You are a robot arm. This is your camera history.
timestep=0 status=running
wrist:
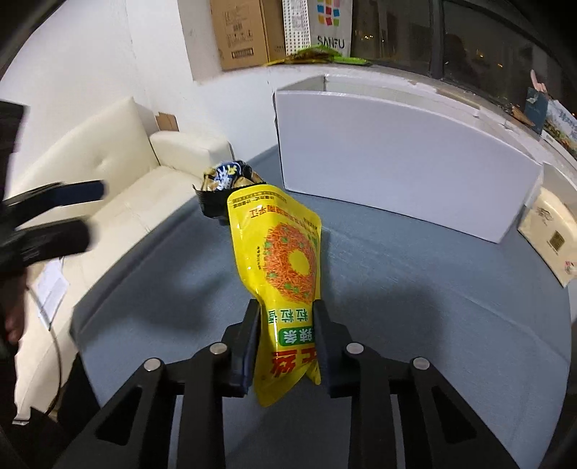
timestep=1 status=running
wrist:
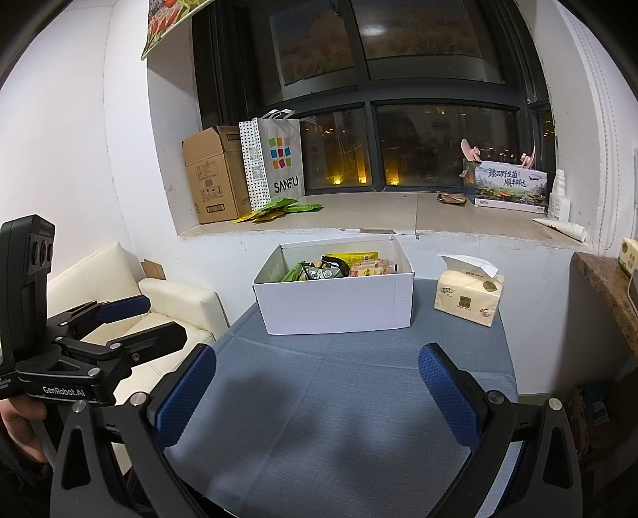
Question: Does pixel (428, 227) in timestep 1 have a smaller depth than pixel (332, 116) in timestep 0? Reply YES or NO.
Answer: NO.

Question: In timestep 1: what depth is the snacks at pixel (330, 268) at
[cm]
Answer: 50.6 centimeters.

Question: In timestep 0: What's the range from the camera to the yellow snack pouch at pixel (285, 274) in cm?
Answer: 11.2 centimeters.

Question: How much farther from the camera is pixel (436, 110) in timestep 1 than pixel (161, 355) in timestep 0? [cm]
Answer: 62.2 centimeters.

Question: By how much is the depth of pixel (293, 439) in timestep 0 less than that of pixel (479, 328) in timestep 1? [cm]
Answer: 28.7 centimeters.

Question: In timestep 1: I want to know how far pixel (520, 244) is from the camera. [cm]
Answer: 43.3 centimeters.

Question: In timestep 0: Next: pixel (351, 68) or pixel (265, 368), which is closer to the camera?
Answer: Pixel (265, 368).

